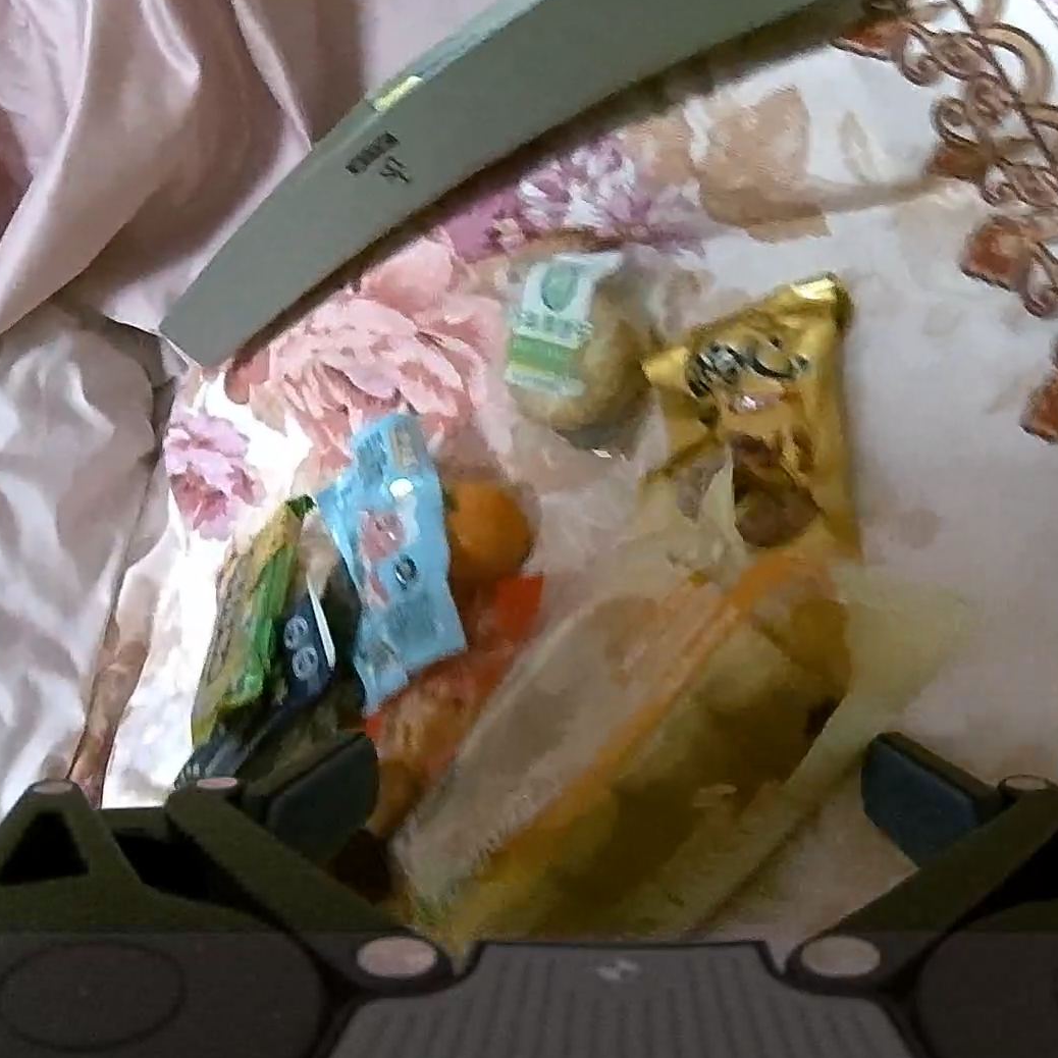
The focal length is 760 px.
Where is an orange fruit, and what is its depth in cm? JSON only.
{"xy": [488, 531], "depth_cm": 22.6}
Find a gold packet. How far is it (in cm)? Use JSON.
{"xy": [749, 388], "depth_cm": 19.7}
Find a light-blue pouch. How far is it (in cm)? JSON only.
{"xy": [386, 504], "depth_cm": 23.1}
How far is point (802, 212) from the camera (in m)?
0.204
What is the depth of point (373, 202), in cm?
22.4
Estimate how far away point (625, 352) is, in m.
0.222
